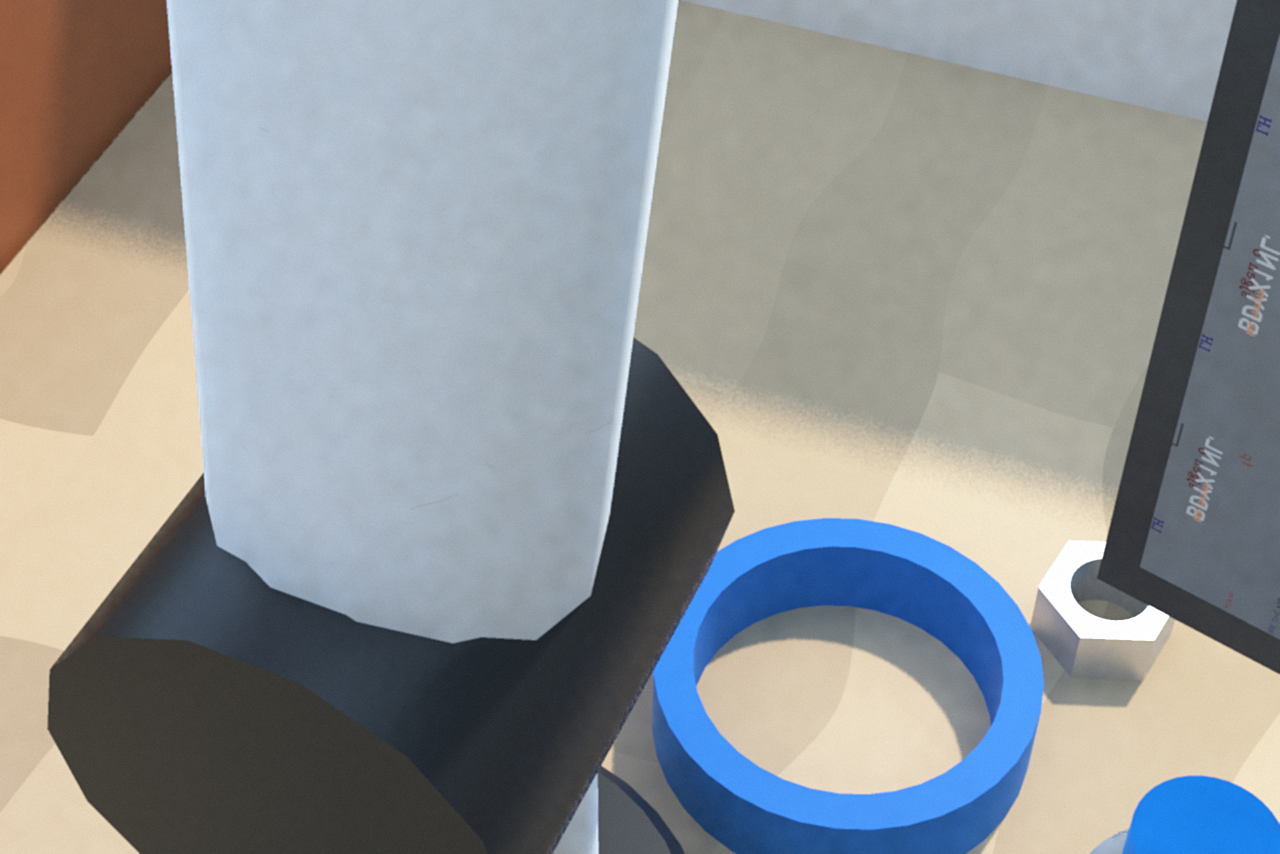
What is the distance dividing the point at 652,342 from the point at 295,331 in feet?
1.18

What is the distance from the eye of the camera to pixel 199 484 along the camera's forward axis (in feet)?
1.31

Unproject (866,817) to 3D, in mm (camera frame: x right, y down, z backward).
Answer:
(52, 90, -523)

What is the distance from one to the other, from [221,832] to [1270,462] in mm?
216

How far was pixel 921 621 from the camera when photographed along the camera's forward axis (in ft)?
1.94

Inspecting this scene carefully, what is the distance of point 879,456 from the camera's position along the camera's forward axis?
2.082ft

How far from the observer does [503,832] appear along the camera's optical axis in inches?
14.17

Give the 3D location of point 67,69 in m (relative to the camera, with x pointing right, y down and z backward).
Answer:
(-0.175, -0.109, -0.692)

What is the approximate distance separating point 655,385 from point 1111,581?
14.7 centimetres

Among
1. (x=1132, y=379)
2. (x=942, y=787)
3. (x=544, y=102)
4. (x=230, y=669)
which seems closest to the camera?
(x=544, y=102)

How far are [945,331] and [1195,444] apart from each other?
21.3 centimetres

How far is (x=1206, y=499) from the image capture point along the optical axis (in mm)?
467

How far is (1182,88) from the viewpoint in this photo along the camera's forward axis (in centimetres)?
73.3

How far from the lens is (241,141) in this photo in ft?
0.95

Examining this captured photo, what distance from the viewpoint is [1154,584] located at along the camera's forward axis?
19.43 inches

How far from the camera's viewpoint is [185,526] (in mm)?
377

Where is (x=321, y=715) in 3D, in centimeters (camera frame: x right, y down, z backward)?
(-4.9, 4.4, -34.8)

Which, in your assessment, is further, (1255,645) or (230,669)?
(1255,645)

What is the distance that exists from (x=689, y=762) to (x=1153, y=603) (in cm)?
11.6

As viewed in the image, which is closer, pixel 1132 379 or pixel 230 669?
pixel 230 669

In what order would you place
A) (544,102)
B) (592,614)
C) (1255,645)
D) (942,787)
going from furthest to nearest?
1. (942,787)
2. (1255,645)
3. (592,614)
4. (544,102)

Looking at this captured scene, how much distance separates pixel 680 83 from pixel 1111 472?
210mm

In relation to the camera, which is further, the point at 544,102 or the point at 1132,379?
the point at 1132,379
